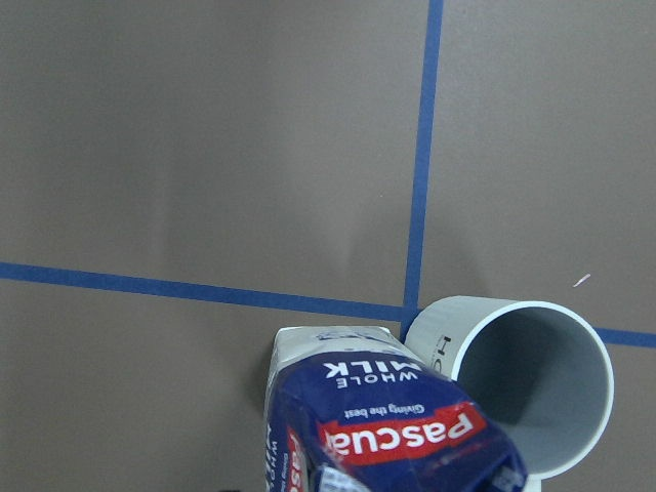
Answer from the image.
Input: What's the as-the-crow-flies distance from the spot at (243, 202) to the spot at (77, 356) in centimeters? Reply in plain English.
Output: It's about 14.1 cm.
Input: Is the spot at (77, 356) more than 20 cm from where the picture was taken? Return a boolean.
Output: True
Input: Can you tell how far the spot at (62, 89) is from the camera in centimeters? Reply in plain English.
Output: That's 30.0 cm.
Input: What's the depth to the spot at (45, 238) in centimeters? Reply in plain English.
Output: Close to 29.6 cm.
